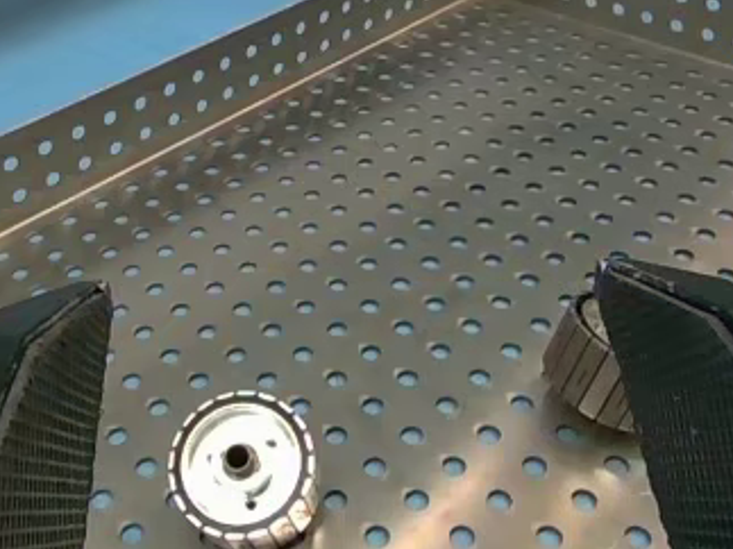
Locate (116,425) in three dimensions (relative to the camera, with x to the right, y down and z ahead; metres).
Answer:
(-0.073, 0.045, 0.261)

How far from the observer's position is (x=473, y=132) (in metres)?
0.38

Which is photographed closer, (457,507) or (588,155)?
(457,507)

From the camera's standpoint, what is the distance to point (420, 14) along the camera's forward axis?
46.0cm

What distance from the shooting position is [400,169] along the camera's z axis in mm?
358

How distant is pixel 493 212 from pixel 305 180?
74 millimetres

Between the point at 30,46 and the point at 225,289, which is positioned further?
the point at 30,46

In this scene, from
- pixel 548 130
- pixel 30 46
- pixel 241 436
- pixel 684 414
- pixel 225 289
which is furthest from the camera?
pixel 30 46

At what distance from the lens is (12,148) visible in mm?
325

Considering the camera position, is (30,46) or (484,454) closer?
(484,454)

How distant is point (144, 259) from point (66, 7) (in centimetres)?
26.4

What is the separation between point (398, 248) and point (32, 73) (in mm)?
246

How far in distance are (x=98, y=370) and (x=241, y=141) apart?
0.927ft

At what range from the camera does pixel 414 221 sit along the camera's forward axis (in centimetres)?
33.3

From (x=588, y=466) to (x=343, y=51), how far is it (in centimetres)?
24.8

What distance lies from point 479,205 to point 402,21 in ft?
0.50

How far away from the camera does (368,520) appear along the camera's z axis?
23.8 cm

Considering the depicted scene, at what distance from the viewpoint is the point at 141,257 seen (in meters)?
0.32

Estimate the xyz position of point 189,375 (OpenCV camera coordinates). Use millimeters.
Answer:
(-55, 31, 277)

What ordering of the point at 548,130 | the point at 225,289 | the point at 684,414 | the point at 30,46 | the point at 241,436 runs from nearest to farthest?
1. the point at 684,414
2. the point at 241,436
3. the point at 225,289
4. the point at 548,130
5. the point at 30,46

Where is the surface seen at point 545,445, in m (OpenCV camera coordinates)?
(0.048, 0.046, 0.256)

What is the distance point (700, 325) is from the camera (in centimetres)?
8.7

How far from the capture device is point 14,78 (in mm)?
444
